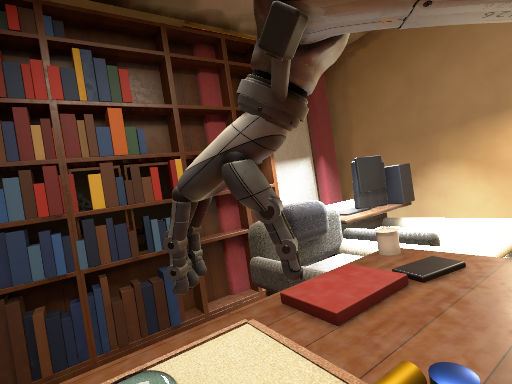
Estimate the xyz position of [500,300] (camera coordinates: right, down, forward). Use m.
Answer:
(0.591, 0.262, 0.684)

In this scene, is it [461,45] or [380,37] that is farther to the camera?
[380,37]

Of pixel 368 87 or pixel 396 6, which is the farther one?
pixel 368 87

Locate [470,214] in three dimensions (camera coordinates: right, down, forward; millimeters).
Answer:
(2179, 229, 2875)

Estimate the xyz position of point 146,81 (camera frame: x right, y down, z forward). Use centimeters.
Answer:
(-101.3, -102.2, 261.8)

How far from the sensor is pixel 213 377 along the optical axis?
0.54 metres

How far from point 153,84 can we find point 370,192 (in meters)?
2.31

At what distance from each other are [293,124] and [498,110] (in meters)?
3.28

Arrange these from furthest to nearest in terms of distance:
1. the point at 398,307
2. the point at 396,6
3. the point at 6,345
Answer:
the point at 6,345
the point at 398,307
the point at 396,6

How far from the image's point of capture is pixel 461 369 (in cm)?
39.9

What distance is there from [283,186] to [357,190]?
1.04 metres

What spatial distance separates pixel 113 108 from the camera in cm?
224.7

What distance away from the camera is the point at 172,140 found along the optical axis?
2641mm

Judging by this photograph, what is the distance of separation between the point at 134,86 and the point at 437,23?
2.81 metres

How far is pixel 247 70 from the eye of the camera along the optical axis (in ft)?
10.14

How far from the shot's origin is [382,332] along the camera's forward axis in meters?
0.62

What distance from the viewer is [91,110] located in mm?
2278

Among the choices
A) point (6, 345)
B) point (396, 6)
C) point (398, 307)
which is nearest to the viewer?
point (396, 6)

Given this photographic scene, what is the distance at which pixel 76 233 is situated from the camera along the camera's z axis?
6.766ft

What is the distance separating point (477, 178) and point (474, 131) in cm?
46.0

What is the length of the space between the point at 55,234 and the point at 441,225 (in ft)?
10.43

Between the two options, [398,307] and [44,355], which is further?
[44,355]

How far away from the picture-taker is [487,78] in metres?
2.62
